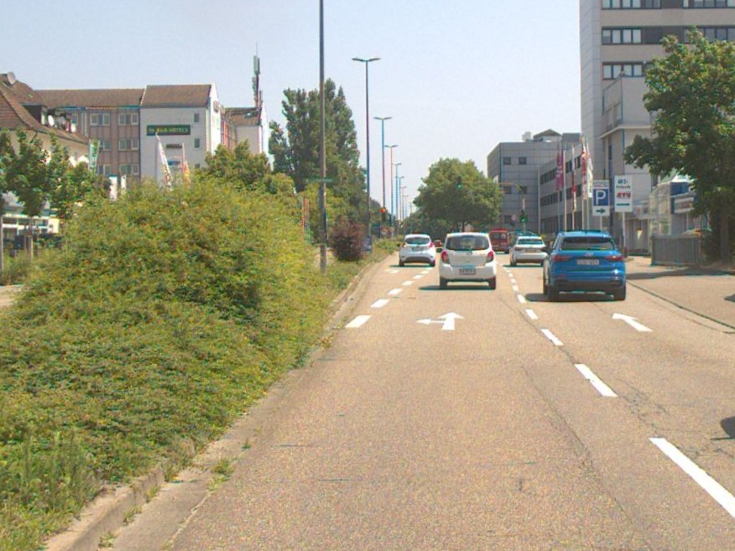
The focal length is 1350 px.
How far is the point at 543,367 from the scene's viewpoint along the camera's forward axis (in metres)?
15.7

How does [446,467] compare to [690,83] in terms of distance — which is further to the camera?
[690,83]

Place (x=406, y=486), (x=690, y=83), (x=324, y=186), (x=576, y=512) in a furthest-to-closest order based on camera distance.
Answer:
(x=690, y=83) → (x=324, y=186) → (x=406, y=486) → (x=576, y=512)

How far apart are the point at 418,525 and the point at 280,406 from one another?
16.3 feet

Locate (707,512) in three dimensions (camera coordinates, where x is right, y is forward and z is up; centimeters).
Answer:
(189, 747, -126)

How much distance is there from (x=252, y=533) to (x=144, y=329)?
132 inches

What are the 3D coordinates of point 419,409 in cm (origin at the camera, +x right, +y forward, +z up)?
(45, 1184, -112)

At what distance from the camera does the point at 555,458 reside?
30.9 ft

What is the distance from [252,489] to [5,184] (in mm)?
39600

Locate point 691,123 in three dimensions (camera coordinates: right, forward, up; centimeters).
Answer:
(1108, 4559, 493)

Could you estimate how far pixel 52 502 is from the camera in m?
6.78

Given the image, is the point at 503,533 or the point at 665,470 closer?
the point at 503,533

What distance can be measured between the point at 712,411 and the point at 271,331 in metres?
4.17

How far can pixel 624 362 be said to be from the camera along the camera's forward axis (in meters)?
16.1

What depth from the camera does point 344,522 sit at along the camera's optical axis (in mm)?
7213

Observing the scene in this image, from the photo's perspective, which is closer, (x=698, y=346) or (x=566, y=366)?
(x=566, y=366)

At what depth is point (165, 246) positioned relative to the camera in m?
12.0

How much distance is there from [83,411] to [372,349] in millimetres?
10214

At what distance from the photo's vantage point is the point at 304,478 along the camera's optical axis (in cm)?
865

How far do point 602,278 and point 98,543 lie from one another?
24942 mm

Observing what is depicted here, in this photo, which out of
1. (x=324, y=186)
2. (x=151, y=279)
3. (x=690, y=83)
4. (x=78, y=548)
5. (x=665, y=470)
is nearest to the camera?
(x=78, y=548)

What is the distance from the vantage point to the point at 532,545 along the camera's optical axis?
6.69 m

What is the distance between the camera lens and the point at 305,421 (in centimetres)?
1117
